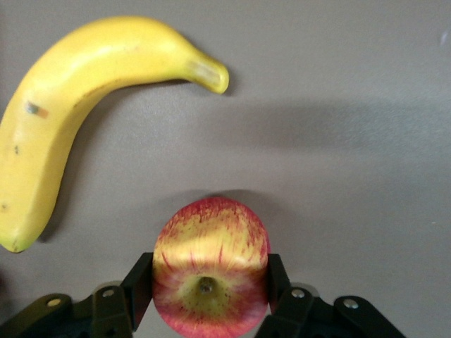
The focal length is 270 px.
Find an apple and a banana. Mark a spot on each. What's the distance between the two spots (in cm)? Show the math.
Apple: pixel (212, 250), depth ≈ 13.1 cm
Banana: pixel (113, 53), depth ≈ 15.0 cm
Gap across the image ≈ 11.7 cm
Depth gap = 15.0 − 13.1 = 1.9 cm
Total distance = √(gap across the image² + depth gap²) = √(11.7² + 1.9²) = 11.9 cm
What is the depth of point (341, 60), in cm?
17.6
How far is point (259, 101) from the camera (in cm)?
18.3
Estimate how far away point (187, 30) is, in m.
0.18
